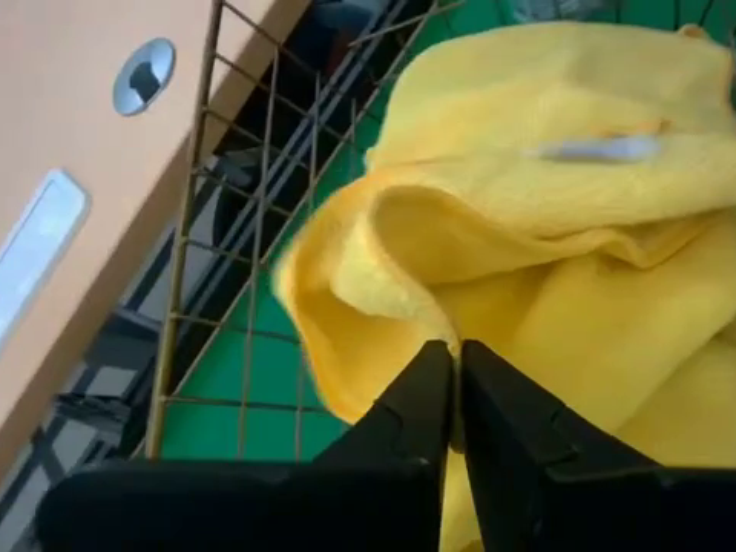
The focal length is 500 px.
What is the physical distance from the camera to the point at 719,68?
0.139 meters

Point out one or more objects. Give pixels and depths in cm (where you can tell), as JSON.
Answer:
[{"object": "yellow towel", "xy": [574, 200], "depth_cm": 11.9}, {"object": "copper wire basket", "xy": [207, 292]}]

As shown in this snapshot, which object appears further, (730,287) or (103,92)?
(103,92)

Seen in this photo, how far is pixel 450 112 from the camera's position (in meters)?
0.154

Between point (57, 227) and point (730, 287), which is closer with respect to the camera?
point (730, 287)

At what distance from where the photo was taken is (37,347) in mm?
420

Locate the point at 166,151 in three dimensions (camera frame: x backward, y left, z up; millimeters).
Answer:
(-399, 158, 98)

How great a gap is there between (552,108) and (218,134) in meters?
0.293

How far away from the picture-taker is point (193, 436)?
1.062 ft

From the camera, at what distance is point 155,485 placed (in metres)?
0.036

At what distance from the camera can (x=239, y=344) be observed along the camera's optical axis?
32.6 cm

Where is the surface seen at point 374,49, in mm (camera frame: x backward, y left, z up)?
(-315, -5, 143)

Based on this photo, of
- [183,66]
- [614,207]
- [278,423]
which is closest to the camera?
[614,207]

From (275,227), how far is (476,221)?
0.231 m

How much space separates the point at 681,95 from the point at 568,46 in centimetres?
3.6

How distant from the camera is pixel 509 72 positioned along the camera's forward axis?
15.2 cm

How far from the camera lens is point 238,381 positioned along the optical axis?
0.318 metres

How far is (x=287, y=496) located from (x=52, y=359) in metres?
0.436
